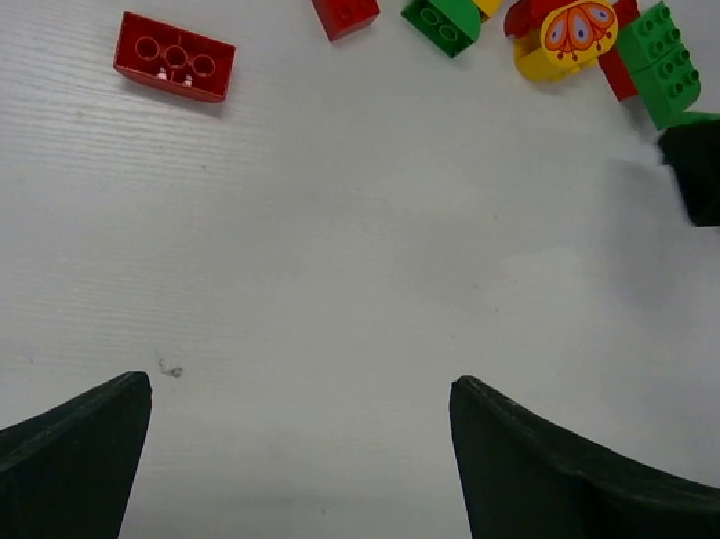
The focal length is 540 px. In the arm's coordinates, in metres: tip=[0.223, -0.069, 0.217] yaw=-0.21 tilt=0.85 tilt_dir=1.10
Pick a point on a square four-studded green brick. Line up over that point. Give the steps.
Square four-studded green brick: at (446, 15)
Where the gripper would land: (218, 330)
Gap right in the picture ≈ 0.137 m
Gap up in the picture ≈ 0.196 m
Picture right, in the arm's axes = (cos(yaw), sin(yaw)) = (cos(-0.21), sin(-0.21)) = (0.978, -0.208)
Picture up, in the arm's axes = (-sin(yaw), cos(yaw)) = (0.208, 0.978)
Move = gap right * picture right + gap up * picture up = 0.137 * (0.978, -0.208) + 0.196 * (0.208, 0.978) = (0.175, 0.163) m
New position = tip + move = (0.223, -0.069) + (0.175, 0.163) = (0.398, 0.094) m
Length of the move = sqrt(0.175^2 + 0.163^2) = 0.239 m
Lined up to begin with (within 0.02 m)? 0.239 >= 0.02, so no
